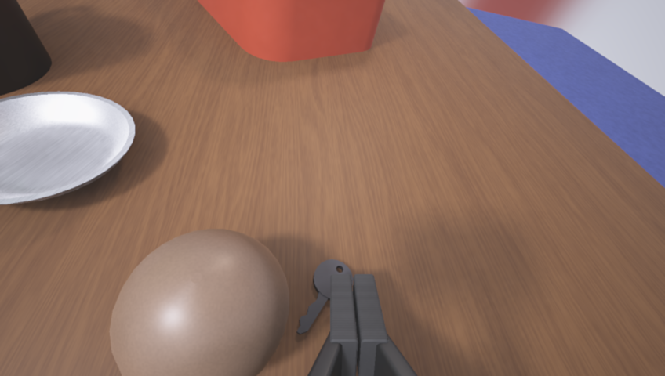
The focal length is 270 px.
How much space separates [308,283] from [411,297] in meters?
0.056

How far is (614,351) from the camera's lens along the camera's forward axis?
5.91 inches

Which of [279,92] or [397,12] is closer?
[279,92]

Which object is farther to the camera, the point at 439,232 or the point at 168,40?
the point at 168,40

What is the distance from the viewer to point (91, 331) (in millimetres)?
110

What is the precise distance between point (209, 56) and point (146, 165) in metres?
0.145

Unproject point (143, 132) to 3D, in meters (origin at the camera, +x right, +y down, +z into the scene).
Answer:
(-0.127, -0.037, 0.182)

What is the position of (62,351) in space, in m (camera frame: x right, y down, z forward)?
(-0.105, 0.063, 0.104)

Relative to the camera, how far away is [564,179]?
0.247 meters

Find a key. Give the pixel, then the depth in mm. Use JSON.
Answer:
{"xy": [322, 290], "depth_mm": 136}

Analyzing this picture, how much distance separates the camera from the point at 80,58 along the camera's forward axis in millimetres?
218

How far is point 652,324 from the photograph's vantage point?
16.6cm

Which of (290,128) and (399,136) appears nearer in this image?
(290,128)

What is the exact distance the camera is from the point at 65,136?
0.163m

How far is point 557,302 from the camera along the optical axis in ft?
0.534

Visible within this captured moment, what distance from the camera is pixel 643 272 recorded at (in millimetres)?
192

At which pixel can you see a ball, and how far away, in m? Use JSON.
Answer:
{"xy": [201, 308], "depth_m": 0.074}

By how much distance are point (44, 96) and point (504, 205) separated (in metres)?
0.316

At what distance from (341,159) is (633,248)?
231 millimetres

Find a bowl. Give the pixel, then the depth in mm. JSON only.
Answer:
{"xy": [58, 143], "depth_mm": 158}
